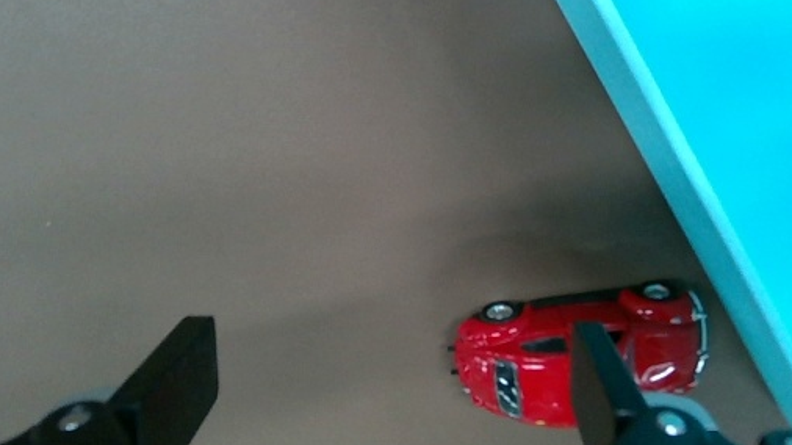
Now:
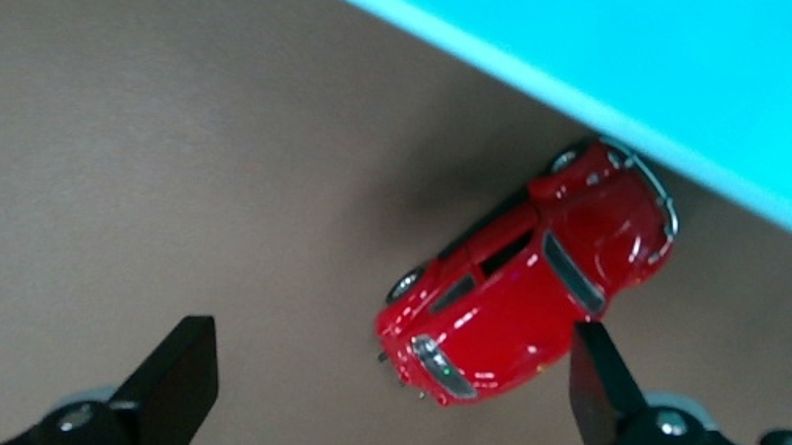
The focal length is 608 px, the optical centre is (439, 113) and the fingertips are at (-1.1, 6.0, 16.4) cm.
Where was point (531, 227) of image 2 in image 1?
[619, 330]
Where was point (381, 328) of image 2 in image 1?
[466, 333]
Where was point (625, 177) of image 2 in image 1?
[695, 329]
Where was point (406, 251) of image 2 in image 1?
[509, 287]
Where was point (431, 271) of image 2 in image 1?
[526, 314]
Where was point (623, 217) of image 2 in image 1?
[678, 357]
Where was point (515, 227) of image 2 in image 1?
[603, 321]
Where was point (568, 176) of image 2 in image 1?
[657, 305]
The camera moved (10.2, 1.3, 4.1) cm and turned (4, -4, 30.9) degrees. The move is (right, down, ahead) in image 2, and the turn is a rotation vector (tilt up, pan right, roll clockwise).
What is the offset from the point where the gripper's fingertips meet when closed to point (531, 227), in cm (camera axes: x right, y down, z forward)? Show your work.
In image 1: (619, 330)
Lens distortion: small
Corrected for the turn = (619, 330) rotated by (-4, 4, -30.9) degrees = (772, 242)
Parallax in x = 772 − 531 = 241 px
Pixels from centre = 772 − 439 = 333 px
Depth = (focal length × move right − pixels from centre × move ahead) / parallax = (608 × 10.2 − 333 × 4.1) / 241 = (6201.6 − 1365.3) / 241 = 4836.3 / 241 = 20.1 cm
Right of the camera = (x − centre x) × depth / focal length = (531 − 439) × 20.1 / 608 = 3.0 cm
Down from the camera = (y − centre y) × depth / focal length = (227 − 113) × 20.1 / 608 = 3.8 cm
From the fingertips = (right, down, depth) − fingertips = (3.0, 3.8, 20.1) − (-1.1, 6.0, 16.4) = (4.1, -2.2, 3.7) cm
Between the fingers? no
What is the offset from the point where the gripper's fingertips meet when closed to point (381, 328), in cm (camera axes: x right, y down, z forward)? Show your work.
In image 1: (466, 333)
Lens distortion: small
Corrected for the turn = (466, 333) rotated by (-4, 4, -30.9) degrees = (633, 324)
Parallax in x = 633 − 381 = 252 px
Pixels from centre = 633 − 439 = 194 px
Depth = (focal length × move right − pixels from centre × move ahead) / parallax = (608 × 10.2 − 194 × 4.1) / 252 = (6201.6 − 795.4) / 252 = 5406.2 / 252 = 21.5 cm
Right of the camera = (x − centre x) × depth / focal length = (381 − 439) × 21.5 / 608 = -2.1 cm
Down from the camera = (y − centre y) × depth / focal length = (328 − 113) × 21.5 / 608 = 7.6 cm
From the fingertips = (right, down, depth) − fingertips = (-2.1, 7.6, 21.5) − (-1.1, 6.0, 16.4) = (-1.0, 1.6, 5.1) cm
Between the fingers? no
